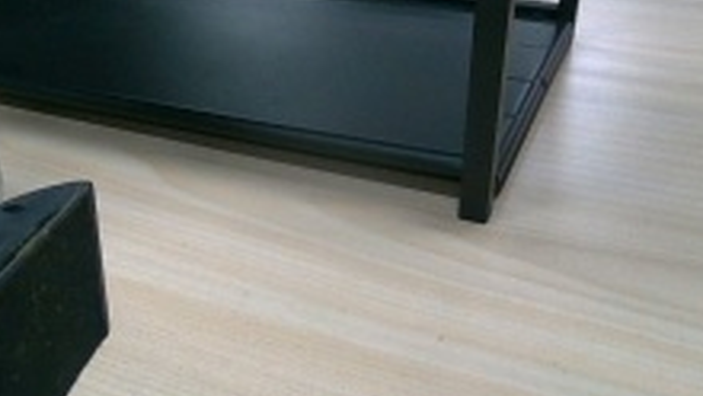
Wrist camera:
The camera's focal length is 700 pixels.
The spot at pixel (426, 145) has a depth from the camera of 318 mm.
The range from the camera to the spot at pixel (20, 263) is 75 mm.
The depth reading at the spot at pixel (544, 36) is 442 mm.
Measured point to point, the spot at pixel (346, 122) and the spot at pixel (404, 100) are 38 mm apart.
